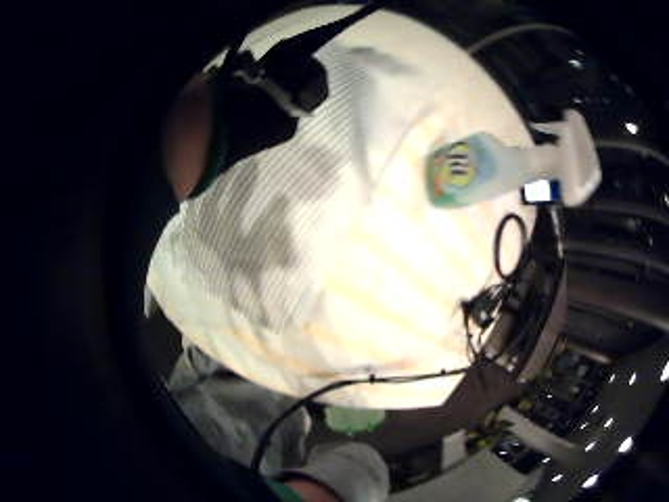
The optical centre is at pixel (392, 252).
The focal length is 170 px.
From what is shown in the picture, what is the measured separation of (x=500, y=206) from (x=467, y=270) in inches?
6.54

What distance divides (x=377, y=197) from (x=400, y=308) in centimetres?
14.6

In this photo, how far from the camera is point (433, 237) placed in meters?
0.24

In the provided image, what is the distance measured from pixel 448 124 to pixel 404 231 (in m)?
0.21

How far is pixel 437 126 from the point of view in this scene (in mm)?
223

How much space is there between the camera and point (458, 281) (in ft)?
0.90

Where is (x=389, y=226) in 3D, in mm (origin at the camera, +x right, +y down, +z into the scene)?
(-3, -32, 207)

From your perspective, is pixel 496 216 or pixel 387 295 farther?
pixel 496 216

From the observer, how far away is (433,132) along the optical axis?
221mm

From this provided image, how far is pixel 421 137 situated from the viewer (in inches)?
8.34

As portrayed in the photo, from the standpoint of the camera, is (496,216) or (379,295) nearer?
(379,295)

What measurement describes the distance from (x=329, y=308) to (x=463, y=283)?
21.9cm

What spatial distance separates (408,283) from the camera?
22.7 cm

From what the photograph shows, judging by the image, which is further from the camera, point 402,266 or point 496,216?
point 496,216

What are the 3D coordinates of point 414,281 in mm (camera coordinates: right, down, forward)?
(31, 39, 232)

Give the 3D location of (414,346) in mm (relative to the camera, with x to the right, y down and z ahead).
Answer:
(36, 148, 246)

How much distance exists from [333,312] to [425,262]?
0.14 m

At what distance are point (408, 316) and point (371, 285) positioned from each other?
7.8 cm

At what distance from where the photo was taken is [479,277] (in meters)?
0.30

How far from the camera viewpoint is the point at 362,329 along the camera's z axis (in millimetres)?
202

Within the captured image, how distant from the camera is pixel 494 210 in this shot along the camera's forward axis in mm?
297
